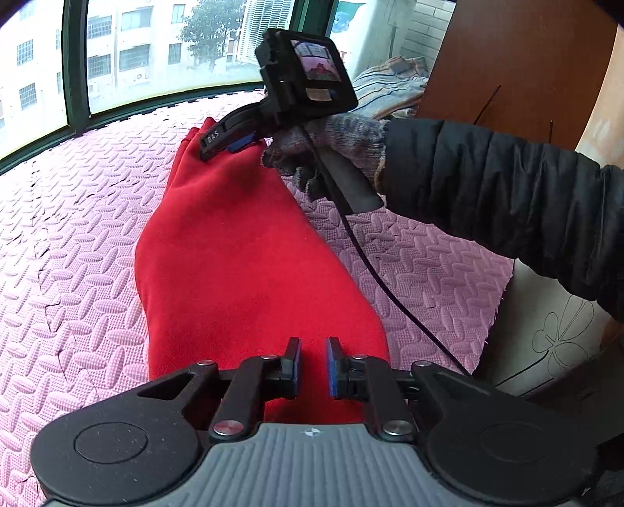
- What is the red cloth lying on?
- A pink textured mat
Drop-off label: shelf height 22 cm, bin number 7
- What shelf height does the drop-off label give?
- 22 cm
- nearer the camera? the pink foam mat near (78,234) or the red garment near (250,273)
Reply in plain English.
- Between the pink foam mat near (78,234) and the red garment near (250,273), the one closer to the camera is the red garment.
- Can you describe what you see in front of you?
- A piece of red fabric lies on a pink textured surface beside a large window. An arm in a dark padded sleeve and a grey glove reaches in from the right, holding a black handheld gripper device with a small screen over the cloth. Your own dark gripper is at the bottom of the view, and pale buildings are visible outside.
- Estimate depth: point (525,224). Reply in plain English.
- From the viewpoint of this photo, point (525,224) is 18.3 cm away.
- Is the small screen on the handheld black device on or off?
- The screen is on and showing an image.
